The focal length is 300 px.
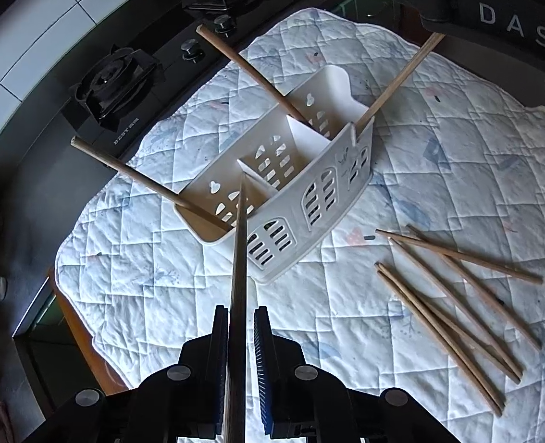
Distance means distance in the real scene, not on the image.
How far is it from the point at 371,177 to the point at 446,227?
112 millimetres

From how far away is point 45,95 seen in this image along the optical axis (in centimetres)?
63.9

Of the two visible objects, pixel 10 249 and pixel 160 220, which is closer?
pixel 160 220

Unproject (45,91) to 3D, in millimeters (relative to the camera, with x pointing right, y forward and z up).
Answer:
(-658, 631, 411)

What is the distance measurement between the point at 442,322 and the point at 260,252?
21.3 cm

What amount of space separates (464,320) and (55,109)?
3.531ft

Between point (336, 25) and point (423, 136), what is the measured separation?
11.92 inches

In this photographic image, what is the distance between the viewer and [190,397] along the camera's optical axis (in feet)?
0.222

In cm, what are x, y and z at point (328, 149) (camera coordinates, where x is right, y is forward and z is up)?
(4.2, 21.7, 5.4)

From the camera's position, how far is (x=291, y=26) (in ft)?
1.687

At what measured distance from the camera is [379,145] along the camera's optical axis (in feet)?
1.213

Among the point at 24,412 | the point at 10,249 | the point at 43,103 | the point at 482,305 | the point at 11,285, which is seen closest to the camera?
the point at 482,305

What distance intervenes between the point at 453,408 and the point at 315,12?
2.332 ft

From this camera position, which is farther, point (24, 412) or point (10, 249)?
point (10, 249)

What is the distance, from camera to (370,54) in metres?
0.439

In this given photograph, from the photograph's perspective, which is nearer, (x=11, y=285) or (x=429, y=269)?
(x=429, y=269)

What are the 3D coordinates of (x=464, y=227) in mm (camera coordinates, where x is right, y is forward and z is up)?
(232, 304, -3)

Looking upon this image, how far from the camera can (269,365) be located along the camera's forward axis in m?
0.081

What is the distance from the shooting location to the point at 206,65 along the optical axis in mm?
564

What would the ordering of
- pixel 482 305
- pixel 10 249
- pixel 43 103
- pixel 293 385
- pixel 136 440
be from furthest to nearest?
pixel 43 103
pixel 10 249
pixel 482 305
pixel 293 385
pixel 136 440

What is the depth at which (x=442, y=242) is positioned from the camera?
0.997 feet

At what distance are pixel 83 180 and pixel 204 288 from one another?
393 millimetres

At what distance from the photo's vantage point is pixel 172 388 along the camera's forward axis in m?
0.066
